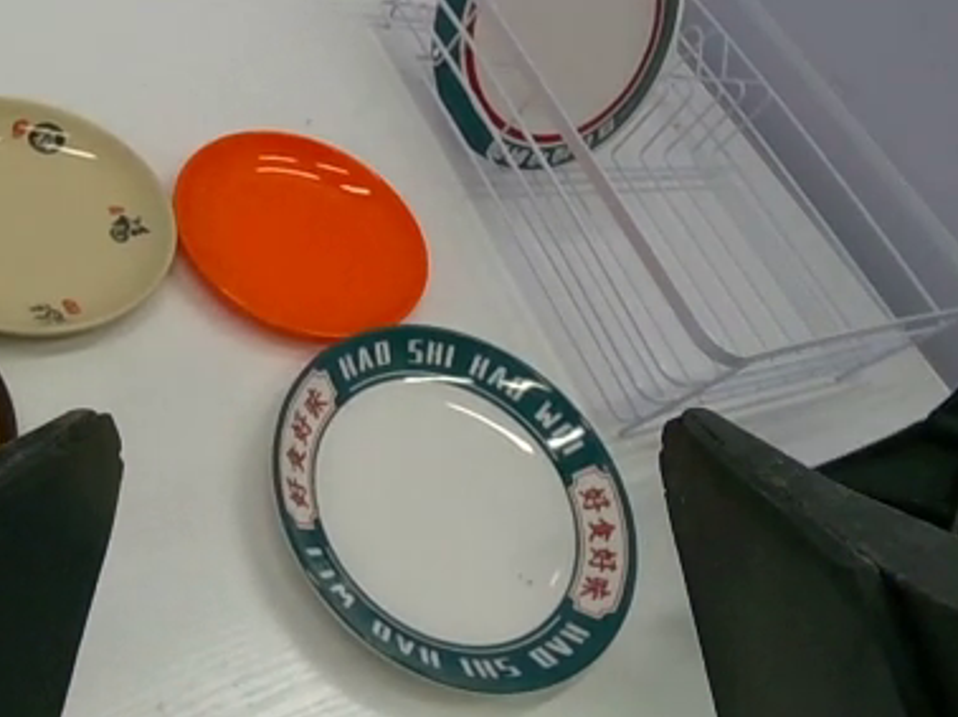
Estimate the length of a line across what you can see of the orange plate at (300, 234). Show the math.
True span ≈ 14.9 cm
Edges: (181, 177), (419, 296)
Span in the image = √((419 − 181)² + (296 − 177)²) = 266 px
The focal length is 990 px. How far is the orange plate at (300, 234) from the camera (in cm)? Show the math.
Depth = focal length × true span / span in the image = 990 × 14.9 / 266 = 55.5 cm
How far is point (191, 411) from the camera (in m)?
0.473
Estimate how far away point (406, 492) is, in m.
0.498
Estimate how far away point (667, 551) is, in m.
0.552
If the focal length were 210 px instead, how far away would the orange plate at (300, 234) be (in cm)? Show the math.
Depth = focal length × true span / span in the image = 210 × 14.9 / 266 = 11.8 cm
